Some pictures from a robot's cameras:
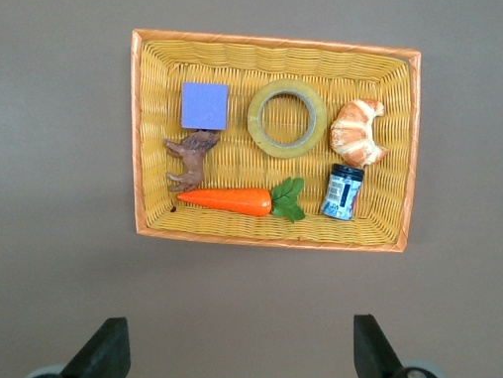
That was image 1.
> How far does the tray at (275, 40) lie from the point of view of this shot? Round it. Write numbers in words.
fifty centimetres
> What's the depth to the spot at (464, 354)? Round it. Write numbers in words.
sixty-four centimetres
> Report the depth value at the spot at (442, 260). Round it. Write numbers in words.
sixty-one centimetres
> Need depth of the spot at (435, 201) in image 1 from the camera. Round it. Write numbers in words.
sixty centimetres
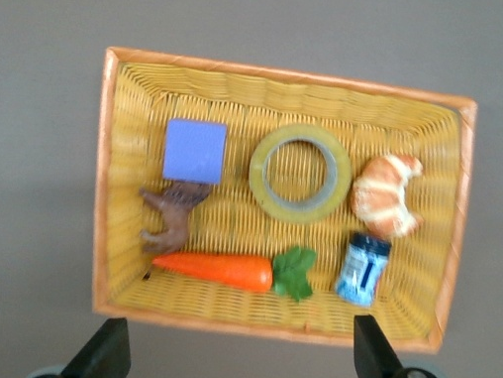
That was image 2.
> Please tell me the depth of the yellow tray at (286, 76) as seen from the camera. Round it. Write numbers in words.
thirty-eight centimetres
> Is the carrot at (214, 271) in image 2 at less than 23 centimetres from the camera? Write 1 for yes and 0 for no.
0
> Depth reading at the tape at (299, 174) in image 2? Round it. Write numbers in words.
forty-six centimetres
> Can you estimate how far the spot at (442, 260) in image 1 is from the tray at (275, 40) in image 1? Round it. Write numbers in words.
forty-three centimetres
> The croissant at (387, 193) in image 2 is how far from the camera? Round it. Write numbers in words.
forty-two centimetres
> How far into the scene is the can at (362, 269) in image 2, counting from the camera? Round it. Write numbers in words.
forty-three centimetres
